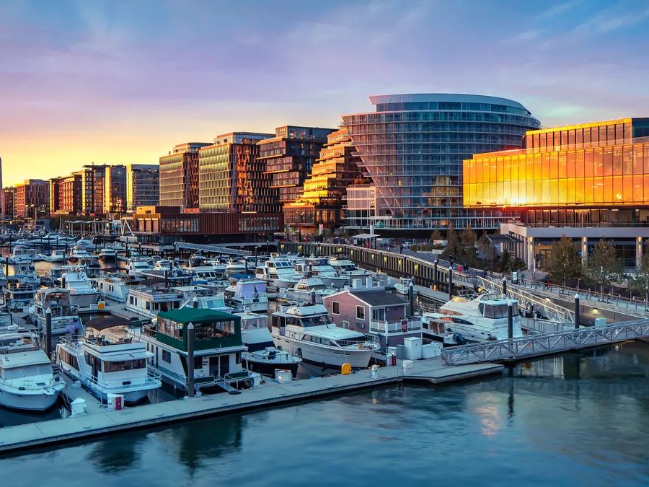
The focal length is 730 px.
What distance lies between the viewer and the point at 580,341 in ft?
156

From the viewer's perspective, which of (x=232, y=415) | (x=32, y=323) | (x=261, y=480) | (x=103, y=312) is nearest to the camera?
(x=261, y=480)

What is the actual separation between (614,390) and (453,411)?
1045 centimetres

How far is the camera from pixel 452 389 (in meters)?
39.2

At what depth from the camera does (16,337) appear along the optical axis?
4034 centimetres

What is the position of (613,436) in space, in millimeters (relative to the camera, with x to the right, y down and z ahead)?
(12441, 8305, 32147)

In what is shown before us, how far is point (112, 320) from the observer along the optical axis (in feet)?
149

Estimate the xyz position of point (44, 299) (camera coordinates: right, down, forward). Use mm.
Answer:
(-23968, 4755, 62010)

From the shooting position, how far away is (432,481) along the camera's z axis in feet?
88.6

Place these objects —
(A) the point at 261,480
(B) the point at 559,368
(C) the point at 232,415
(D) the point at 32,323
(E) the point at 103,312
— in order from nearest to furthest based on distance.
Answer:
(A) the point at 261,480, (C) the point at 232,415, (B) the point at 559,368, (D) the point at 32,323, (E) the point at 103,312

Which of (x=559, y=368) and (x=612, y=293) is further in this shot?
(x=612, y=293)

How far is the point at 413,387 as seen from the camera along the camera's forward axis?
3948cm

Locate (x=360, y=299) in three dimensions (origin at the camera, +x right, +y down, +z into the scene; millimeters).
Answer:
(2432, 3775, 49371)

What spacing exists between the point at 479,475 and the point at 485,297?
87.4 feet

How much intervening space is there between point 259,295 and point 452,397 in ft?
113

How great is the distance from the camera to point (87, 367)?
3705cm

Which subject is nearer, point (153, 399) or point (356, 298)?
point (153, 399)

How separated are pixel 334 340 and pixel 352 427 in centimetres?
1106

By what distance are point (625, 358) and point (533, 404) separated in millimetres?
13917

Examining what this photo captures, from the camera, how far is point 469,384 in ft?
132

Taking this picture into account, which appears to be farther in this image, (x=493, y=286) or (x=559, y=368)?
(x=493, y=286)

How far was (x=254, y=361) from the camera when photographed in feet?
139

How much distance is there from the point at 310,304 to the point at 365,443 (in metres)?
23.4
